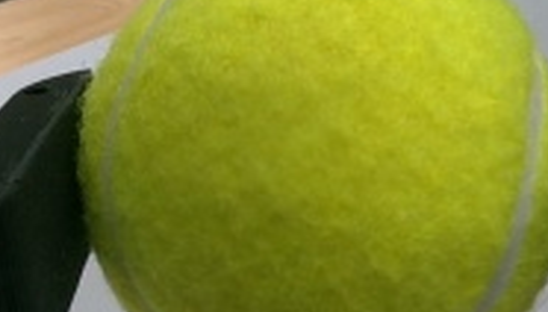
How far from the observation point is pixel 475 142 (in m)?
0.078

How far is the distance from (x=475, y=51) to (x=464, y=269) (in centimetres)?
2.7

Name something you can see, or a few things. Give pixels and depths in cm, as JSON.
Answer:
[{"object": "ball", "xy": [325, 154], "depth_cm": 7.6}]

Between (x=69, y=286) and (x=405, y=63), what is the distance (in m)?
0.057

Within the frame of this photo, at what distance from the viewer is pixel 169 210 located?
0.271 feet

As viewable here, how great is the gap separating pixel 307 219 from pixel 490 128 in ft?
0.082

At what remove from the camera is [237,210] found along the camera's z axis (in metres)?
0.079

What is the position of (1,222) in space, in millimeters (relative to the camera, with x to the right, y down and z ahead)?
(-32, 8, 74)

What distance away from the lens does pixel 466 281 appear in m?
0.079

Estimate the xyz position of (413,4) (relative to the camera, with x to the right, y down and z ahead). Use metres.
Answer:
(0.018, -0.019, 0.081)

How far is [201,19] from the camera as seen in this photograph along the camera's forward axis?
82mm

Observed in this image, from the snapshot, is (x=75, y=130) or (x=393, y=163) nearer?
(x=393, y=163)

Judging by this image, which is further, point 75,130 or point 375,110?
point 75,130

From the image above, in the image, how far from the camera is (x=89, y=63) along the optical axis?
401 millimetres

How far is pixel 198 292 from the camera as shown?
8.4cm

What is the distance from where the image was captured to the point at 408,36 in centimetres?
7.9

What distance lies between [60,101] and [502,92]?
0.207 ft
